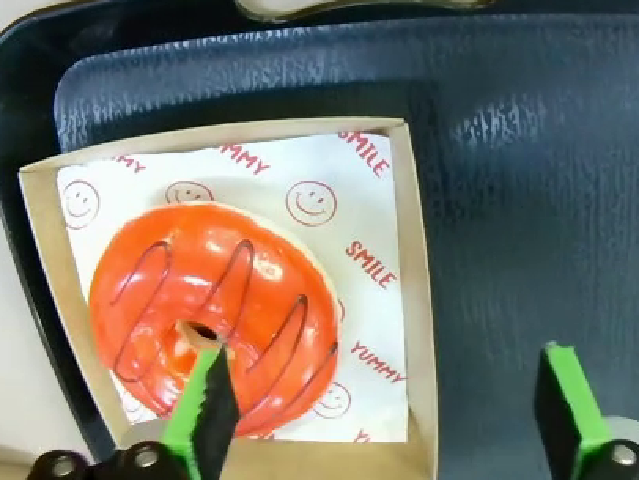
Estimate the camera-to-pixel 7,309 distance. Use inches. 9.9 in.
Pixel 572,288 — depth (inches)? 8.3 in.
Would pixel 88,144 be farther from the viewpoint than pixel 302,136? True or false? True.
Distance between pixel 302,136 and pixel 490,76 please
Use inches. 2.6 in.
